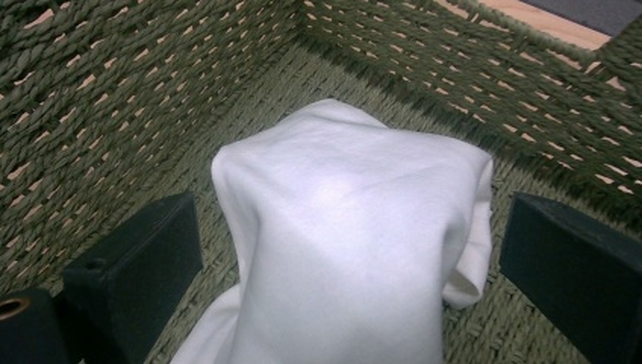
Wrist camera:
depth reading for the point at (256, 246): 4 in
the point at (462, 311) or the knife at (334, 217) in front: no knife visible
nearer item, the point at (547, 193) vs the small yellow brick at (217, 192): can't see any small yellow brick
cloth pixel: (349, 243)
